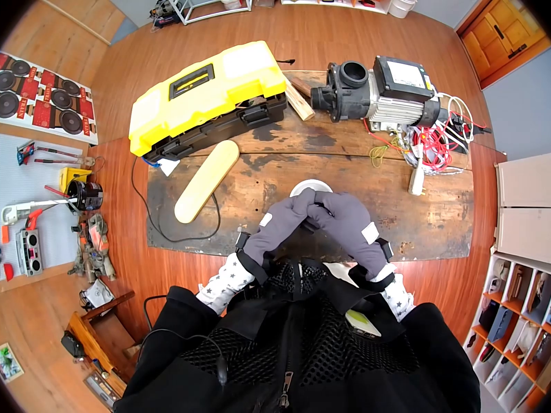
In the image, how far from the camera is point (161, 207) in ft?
2.064

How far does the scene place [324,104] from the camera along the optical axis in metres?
0.465

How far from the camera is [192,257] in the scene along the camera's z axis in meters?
1.460

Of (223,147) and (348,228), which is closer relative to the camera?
(348,228)

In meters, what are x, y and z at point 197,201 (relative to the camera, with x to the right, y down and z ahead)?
(-0.234, -0.016, 0.605)

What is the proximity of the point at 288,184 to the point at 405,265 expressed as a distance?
50.19 inches

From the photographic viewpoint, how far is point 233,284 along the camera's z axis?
359 millimetres

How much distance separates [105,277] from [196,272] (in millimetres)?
1125

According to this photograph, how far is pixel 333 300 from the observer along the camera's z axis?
0.883 ft

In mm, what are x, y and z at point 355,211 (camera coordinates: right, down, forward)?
(141, 8, 355)

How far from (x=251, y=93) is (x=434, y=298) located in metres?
2.097

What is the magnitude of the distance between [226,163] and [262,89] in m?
0.270

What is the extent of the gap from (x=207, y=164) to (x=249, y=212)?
19.4 cm

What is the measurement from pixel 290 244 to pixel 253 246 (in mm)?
235

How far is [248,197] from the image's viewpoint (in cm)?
60.2

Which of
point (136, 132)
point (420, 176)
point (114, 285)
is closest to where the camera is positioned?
point (136, 132)

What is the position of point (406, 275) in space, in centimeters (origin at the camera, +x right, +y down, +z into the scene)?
(100.5, 52.2, 133.6)

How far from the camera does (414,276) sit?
1.334m

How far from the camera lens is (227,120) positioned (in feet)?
1.500

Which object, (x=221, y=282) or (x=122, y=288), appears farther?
(x=122, y=288)

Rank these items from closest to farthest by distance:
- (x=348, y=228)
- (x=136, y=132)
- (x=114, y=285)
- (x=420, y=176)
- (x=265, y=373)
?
(x=265, y=373) → (x=348, y=228) → (x=136, y=132) → (x=420, y=176) → (x=114, y=285)

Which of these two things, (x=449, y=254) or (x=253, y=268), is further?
(x=449, y=254)

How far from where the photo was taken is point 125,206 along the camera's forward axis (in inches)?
59.47
